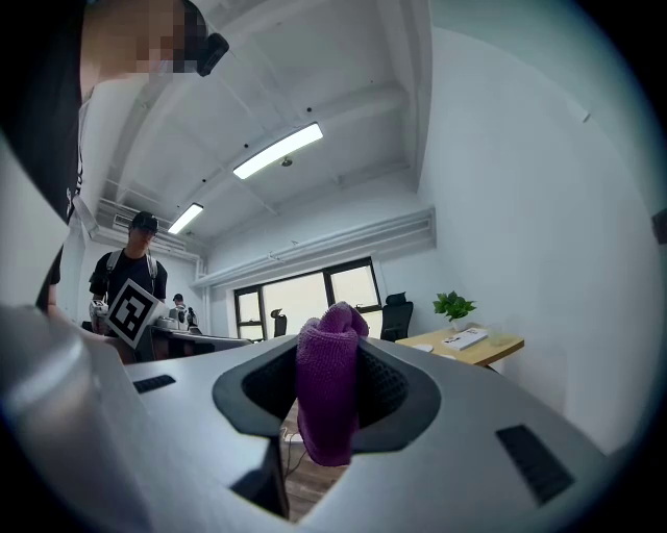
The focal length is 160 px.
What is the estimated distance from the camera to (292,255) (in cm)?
270.6

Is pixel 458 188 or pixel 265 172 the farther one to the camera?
pixel 265 172

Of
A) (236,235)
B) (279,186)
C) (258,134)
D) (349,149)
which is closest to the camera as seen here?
(258,134)

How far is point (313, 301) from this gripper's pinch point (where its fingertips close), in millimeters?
2996

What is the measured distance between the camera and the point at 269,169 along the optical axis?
2.294m

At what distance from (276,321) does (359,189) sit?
269.8 cm

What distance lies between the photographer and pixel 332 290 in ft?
9.592

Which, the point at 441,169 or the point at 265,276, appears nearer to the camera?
the point at 441,169

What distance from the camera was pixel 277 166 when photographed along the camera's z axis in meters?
2.288

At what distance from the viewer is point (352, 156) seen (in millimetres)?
2402

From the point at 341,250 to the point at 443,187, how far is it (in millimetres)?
1779

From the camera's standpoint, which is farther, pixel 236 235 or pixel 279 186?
pixel 236 235

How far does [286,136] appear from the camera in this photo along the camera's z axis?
1.430 m

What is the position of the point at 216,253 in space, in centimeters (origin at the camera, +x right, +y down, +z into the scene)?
(-302.7, -18.7, 362.1)

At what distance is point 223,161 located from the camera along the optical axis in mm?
1975

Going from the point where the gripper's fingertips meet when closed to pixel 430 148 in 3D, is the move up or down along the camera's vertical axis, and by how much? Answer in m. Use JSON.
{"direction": "up", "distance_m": 1.301}

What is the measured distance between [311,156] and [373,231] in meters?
1.571

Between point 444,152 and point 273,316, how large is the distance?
10.149 feet

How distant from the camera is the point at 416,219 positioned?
2.082 meters

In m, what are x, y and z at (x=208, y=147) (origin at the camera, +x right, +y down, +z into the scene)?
(-1.806, -1.682, 1.671)

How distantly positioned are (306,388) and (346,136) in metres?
2.795

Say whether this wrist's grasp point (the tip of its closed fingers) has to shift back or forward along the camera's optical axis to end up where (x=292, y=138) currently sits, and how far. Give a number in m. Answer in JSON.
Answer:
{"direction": "forward", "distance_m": 1.352}

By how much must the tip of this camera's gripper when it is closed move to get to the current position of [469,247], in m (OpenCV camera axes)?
(1.406, -0.188, 1.178)

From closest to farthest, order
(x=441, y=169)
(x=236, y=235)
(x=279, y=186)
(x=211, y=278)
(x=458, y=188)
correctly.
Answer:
(x=458, y=188), (x=441, y=169), (x=279, y=186), (x=211, y=278), (x=236, y=235)

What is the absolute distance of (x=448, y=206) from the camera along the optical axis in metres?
1.480

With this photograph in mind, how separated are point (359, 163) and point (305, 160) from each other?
0.956 m

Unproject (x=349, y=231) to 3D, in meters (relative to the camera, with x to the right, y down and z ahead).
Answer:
(0.260, -0.404, 2.155)
